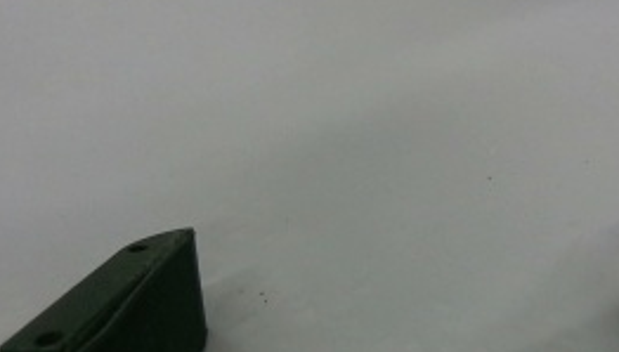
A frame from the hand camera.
### Give me the range from the camera to the surface at <36, 15>.
161mm

### Between the surface at <563, 1> and the surface at <362, 86>, how far is it?
66mm

### What depth would a depth sensor at the camera report for the surface at <424, 209>?
111mm

### Does the surface at <464, 100> sit beyond the 300mm mark from the camera?
Nope

### Say how far the surface at <36, 15> is from the surface at <424, 209>.
125mm

### Along the viewing direction, how far away is the surface at <147, 17>?
156mm

### distance from camera to the surface at <565, 76>?
127mm

